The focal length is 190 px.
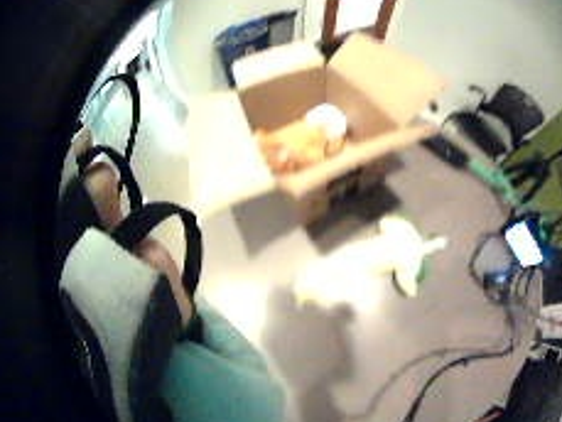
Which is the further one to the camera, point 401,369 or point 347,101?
point 347,101

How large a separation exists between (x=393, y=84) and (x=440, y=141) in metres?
0.23

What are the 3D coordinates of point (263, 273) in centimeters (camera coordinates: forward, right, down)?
(34.9, -3.7, 11.5)

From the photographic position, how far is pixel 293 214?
0.38 metres

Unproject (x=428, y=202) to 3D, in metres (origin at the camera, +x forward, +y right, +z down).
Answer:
(0.316, 0.311, -0.025)

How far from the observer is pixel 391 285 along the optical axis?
27.7cm

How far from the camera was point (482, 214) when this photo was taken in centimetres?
26.2

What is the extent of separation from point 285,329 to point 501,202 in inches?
24.40

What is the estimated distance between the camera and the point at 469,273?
22.9 cm

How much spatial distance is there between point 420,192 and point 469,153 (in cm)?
25.9

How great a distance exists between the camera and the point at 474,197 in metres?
0.28

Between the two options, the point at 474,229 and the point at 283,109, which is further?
the point at 283,109

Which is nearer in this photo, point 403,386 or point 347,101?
point 403,386

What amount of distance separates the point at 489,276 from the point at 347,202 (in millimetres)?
363

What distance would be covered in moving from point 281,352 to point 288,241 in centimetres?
20.7

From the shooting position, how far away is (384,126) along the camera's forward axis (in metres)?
0.30

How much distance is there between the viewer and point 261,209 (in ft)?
1.33

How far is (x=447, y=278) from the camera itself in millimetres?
243

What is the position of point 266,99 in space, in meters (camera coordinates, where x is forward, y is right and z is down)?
(0.404, -0.050, -0.252)

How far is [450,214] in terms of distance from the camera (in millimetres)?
290

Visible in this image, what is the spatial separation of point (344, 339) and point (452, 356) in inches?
8.94
